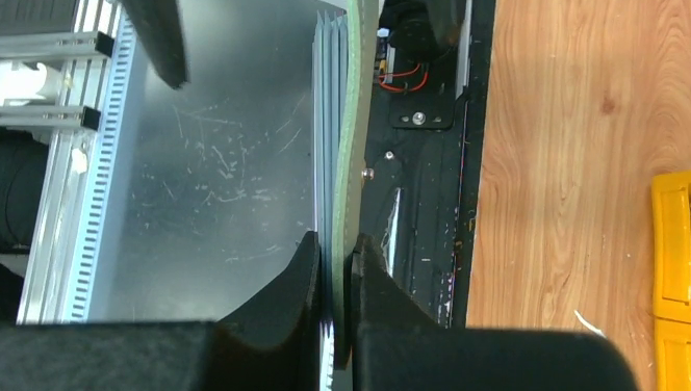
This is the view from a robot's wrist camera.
By my estimate, the surface at (359, 263) is 11 cm from the camera.
By my estimate, the surface at (216, 83) is 58 cm from the camera.
By my estimate, the surface at (283, 87) is 54 cm from the camera.
By my estimate, the surface at (439, 198) is 46 cm from the camera.
